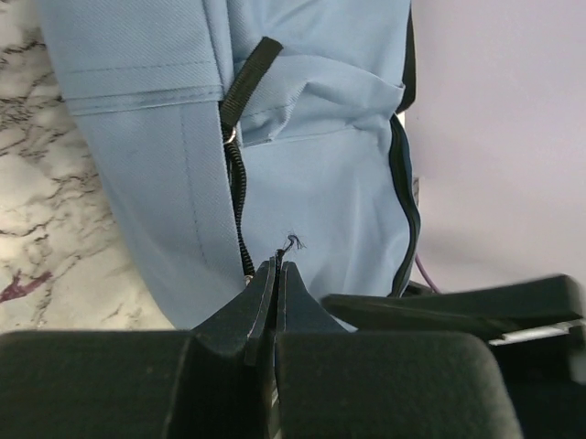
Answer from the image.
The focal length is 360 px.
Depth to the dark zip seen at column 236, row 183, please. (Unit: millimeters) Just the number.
162

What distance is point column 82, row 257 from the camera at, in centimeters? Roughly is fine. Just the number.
22

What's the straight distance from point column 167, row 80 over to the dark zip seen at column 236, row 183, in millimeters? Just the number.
51

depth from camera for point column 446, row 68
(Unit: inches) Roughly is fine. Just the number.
23

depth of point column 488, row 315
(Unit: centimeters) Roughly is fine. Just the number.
17

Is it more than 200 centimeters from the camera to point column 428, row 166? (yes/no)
no

